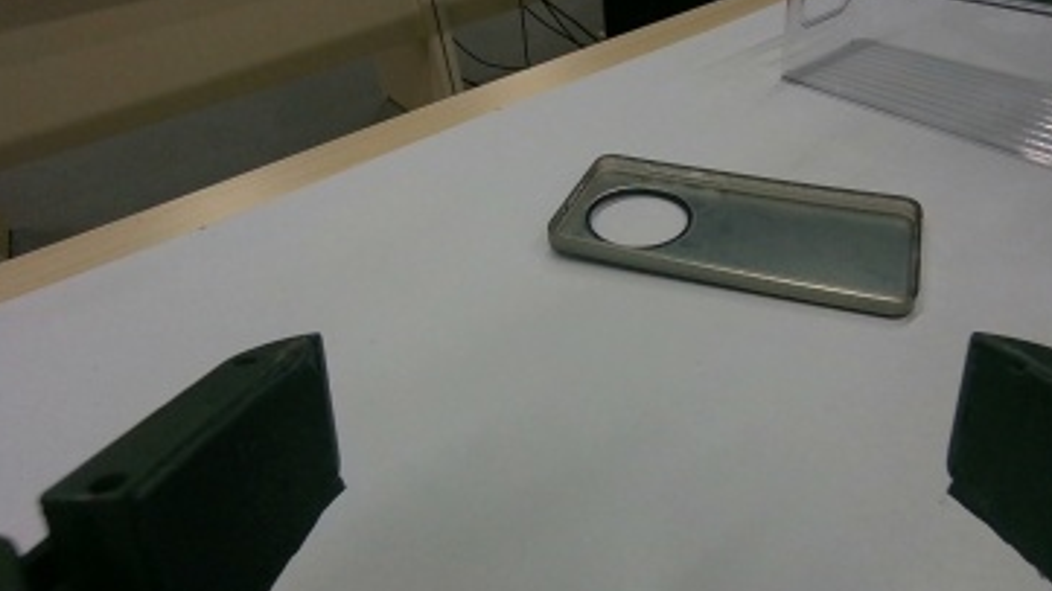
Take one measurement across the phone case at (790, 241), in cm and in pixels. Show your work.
True size ≈ 17.4 cm
Opposite edges: (560, 208), (920, 260)
Size in the image = √((920 - 560)² + (260 - 208)²) = 364 px
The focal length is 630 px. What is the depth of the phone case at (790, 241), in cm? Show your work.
Distance = focal length · true size / size in the image = 630 · 17.4 / 364 = 30.1 cm
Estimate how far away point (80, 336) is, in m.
0.29
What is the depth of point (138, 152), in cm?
200.6
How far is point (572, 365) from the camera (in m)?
0.25
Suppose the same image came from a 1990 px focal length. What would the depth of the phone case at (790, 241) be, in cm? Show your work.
Distance = focal length · true size / size in the image = 1990 · 17.4 / 364 = 95.1 cm
